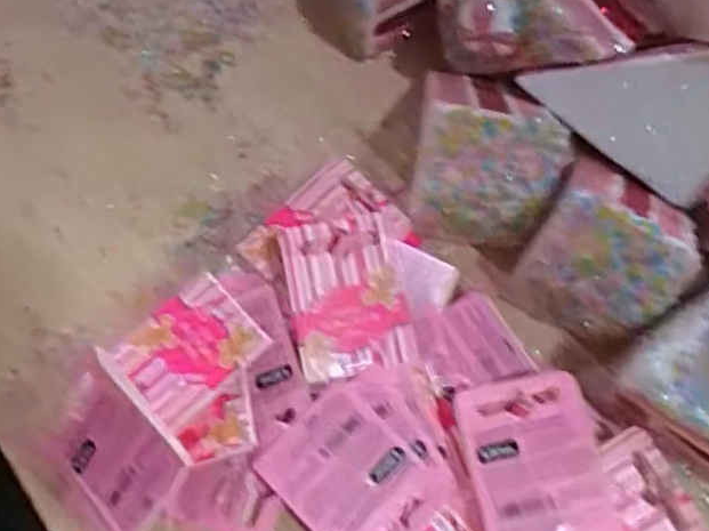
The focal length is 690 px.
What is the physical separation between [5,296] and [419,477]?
183 mm

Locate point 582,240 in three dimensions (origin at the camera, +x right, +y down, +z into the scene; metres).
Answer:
(0.083, -0.009, 0.248)

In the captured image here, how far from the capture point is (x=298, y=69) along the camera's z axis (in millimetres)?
331

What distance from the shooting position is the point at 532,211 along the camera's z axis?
27.1 centimetres

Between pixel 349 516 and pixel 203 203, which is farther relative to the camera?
pixel 203 203

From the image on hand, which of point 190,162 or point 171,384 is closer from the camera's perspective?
point 171,384

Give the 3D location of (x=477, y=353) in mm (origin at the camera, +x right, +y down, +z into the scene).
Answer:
(49, 35, 274)

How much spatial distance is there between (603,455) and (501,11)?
170 mm

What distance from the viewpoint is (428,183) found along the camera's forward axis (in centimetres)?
27.0

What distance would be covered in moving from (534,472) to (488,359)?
0.049m

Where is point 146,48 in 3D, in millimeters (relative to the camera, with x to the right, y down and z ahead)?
(-100, -105, 332)

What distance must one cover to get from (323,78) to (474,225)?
0.108 meters

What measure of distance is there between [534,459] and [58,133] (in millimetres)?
247

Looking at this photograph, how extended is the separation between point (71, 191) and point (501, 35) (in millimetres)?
196

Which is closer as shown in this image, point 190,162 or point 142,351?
point 142,351

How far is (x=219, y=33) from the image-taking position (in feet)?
1.097

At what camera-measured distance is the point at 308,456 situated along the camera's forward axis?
252 millimetres

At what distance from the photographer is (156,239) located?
29.9 centimetres

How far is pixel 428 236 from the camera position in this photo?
29.8 cm

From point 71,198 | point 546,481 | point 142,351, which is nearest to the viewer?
point 546,481

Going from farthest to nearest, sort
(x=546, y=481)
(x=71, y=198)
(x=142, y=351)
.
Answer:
1. (x=71, y=198)
2. (x=142, y=351)
3. (x=546, y=481)

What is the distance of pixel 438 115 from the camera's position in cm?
25.2

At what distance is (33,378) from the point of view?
0.279 m
